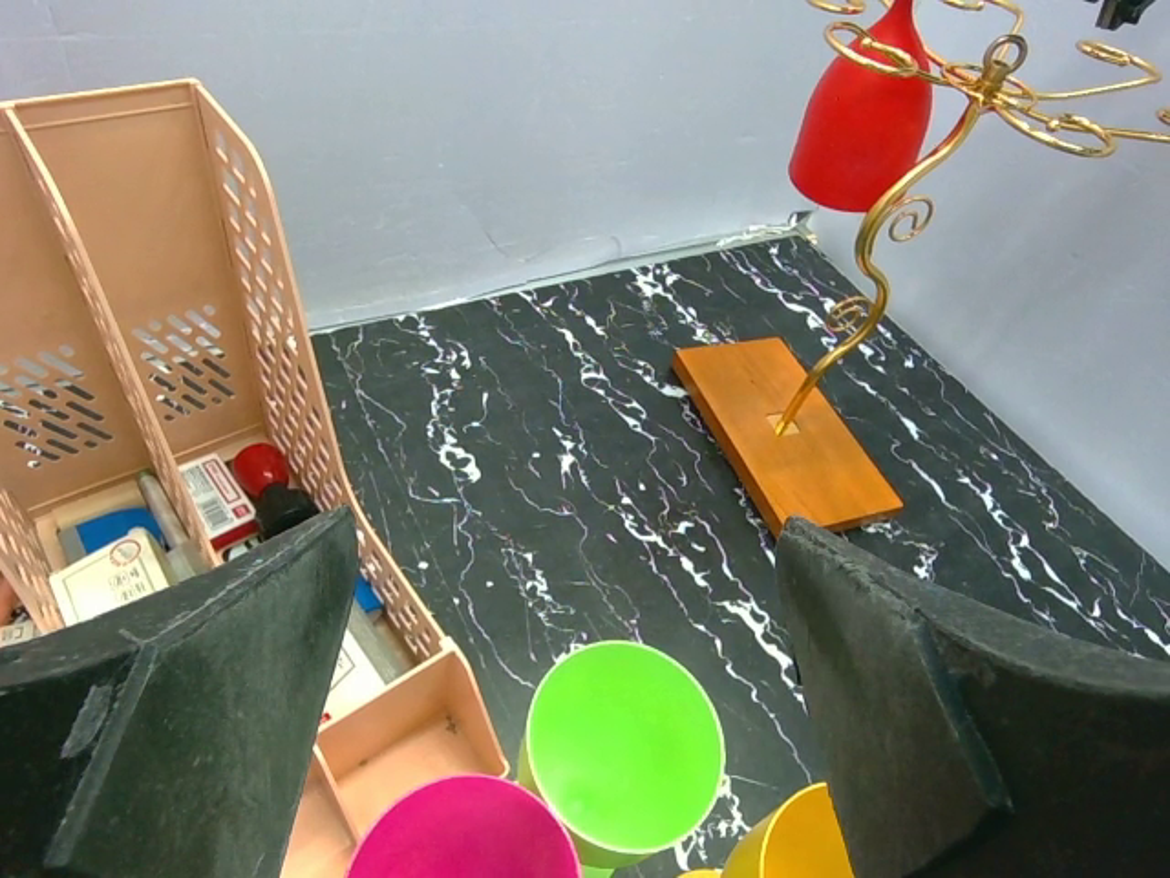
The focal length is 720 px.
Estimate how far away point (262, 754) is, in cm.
10.5
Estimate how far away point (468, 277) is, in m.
0.708
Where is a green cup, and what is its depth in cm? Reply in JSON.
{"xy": [624, 736], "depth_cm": 31.6}
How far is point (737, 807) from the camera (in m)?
0.439
